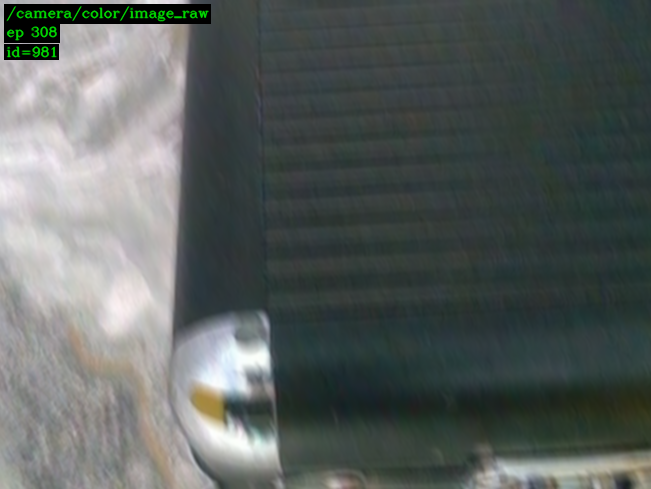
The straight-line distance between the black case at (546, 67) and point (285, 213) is 5.0 centimeters.
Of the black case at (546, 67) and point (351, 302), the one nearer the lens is point (351, 302).
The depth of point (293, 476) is 10.4 centimeters.
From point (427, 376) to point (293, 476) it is 2.3 centimeters.
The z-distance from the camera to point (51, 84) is 21.4 centimeters.
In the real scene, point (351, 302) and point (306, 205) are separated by 1.6 centimeters, point to point.
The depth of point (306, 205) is 10.8 centimeters.
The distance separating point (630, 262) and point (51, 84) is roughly 16.9 centimeters.
